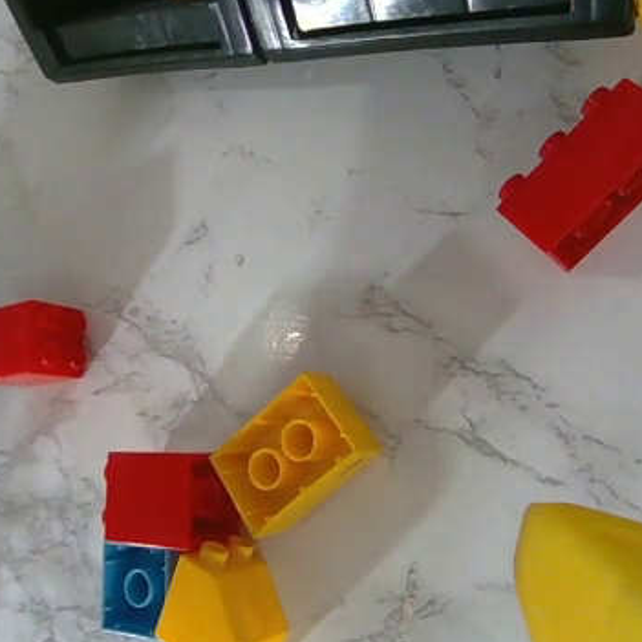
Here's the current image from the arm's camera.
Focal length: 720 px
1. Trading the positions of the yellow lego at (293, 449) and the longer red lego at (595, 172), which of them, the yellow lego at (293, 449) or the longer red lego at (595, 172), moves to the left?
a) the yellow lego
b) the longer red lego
b)
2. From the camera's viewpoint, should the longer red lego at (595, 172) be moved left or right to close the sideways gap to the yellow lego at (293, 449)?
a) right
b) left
b)
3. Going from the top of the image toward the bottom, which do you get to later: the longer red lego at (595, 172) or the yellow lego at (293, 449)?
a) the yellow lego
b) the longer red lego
a)
